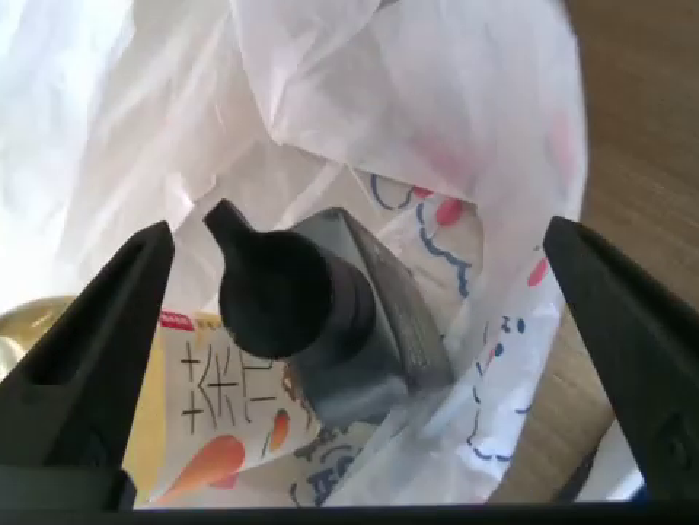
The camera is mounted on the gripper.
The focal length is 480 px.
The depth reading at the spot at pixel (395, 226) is 24.2 cm.
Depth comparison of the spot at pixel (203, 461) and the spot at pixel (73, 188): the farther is the spot at pixel (73, 188).
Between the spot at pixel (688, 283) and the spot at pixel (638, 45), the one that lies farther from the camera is the spot at pixel (638, 45).
